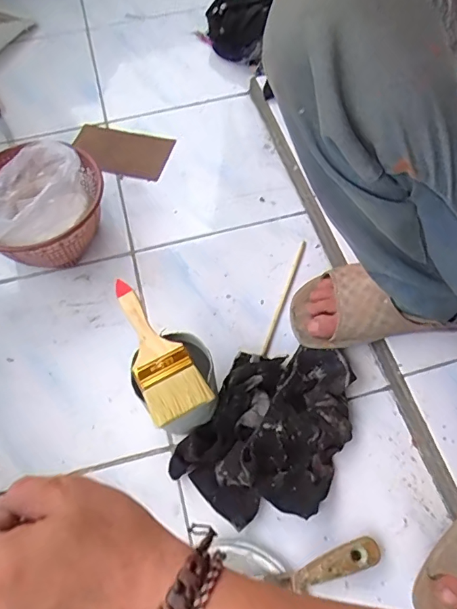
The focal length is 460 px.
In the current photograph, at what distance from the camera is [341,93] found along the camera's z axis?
292mm

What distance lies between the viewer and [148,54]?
1.033m

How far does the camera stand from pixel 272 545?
50.3 cm

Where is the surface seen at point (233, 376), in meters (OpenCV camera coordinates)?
(0.006, 0.089, 0.573)

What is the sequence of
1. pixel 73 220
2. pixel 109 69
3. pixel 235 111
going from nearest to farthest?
pixel 73 220
pixel 235 111
pixel 109 69

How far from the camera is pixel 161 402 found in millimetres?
447

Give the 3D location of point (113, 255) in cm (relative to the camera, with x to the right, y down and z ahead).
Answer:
(-17.4, -7.4, 69.9)

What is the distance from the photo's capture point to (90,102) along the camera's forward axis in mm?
1502

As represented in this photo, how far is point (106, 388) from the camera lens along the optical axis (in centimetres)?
60.0

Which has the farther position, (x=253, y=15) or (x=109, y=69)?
(x=109, y=69)

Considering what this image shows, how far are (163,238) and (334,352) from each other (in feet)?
1.035

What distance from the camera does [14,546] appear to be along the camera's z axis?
205 millimetres

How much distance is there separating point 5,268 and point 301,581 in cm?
57.8

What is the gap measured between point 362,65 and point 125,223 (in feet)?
1.703

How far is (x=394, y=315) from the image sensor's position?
53.7 cm

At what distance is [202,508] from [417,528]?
0.241m

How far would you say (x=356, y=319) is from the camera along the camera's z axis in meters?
0.557

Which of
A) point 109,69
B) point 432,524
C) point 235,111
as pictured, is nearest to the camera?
point 432,524

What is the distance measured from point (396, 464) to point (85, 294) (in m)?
0.472

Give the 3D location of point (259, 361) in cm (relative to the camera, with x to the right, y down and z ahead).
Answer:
(3.9, 7.3, 59.3)

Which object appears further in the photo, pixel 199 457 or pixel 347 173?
pixel 199 457

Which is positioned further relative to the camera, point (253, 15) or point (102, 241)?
point (253, 15)

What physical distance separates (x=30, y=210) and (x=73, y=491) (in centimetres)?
45.3
